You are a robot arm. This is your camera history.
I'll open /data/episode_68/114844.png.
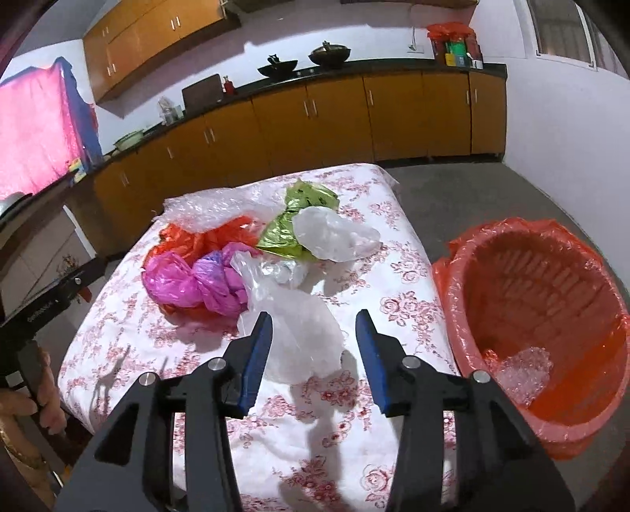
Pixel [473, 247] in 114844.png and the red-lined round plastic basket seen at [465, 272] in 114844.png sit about 4 centimeters from each other.
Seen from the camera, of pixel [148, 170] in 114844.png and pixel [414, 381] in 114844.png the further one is pixel [148, 170] in 114844.png.
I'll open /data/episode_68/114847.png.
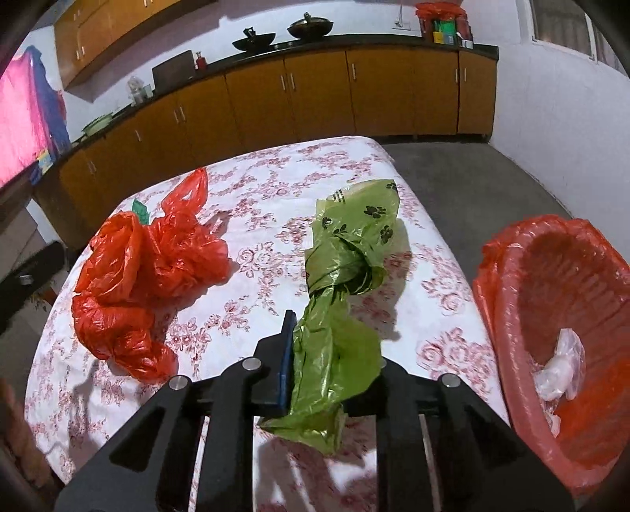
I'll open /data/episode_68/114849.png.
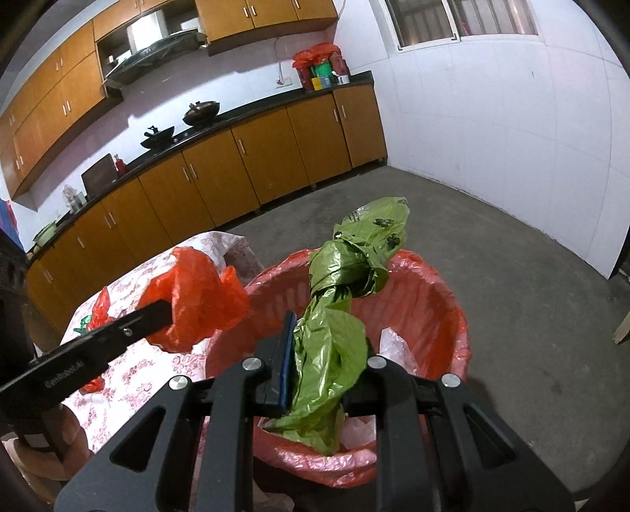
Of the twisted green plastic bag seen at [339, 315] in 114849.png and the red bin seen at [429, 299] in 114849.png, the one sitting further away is the red bin.
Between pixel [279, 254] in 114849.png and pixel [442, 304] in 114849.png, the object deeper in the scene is pixel [279, 254] in 114849.png.
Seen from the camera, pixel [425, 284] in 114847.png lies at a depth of 16 centimeters.
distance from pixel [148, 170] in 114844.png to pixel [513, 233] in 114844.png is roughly 232 centimeters
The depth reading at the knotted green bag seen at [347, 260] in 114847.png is 11 centimeters.
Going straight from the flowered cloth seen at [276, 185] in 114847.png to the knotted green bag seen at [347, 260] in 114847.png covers 21 centimeters.
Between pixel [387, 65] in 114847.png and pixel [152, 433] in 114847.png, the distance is 171 centimeters.
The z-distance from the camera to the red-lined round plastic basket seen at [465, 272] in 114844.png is 21 centimeters.
